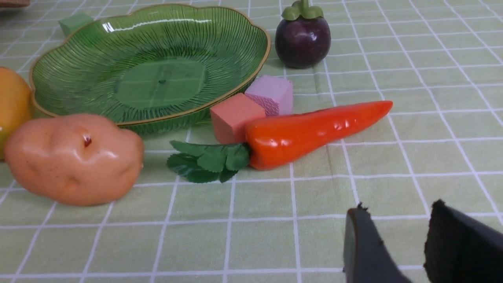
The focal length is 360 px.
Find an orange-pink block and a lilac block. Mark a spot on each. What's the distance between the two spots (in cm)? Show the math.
Orange-pink block: at (236, 111), depth: about 30.2 cm
Lilac block: at (269, 91), depth: about 32.2 cm
Gap across the image: about 3.5 cm
Depth gap = 32.2 - 30.2 = 2.0 cm
Straight-line distance = sqrt(gap across the image^2 + depth gap^2) = sqrt(3.5^2 + 2.0^2) = 4.0 cm
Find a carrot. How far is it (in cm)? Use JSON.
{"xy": [285, 136], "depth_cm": 28.2}
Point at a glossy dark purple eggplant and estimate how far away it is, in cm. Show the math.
Location: (303, 40)
Edges: (275, 34), (330, 34)
Size in pixels = 330 - 275 = 55 px
Real size: about 6.0 cm
Distance = focal length * real size / size in pixels = 360 * 6.0 / 55 = 39.3 cm
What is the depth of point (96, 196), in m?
0.26
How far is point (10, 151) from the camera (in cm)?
24.9
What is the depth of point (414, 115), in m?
0.34
